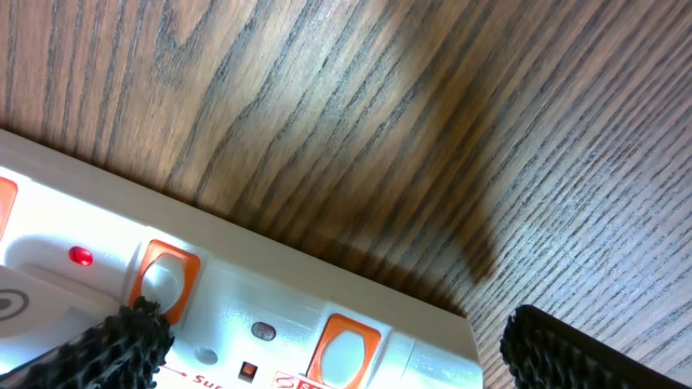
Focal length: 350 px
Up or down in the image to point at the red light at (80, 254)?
up
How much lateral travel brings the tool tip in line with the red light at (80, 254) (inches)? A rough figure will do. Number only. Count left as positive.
+3
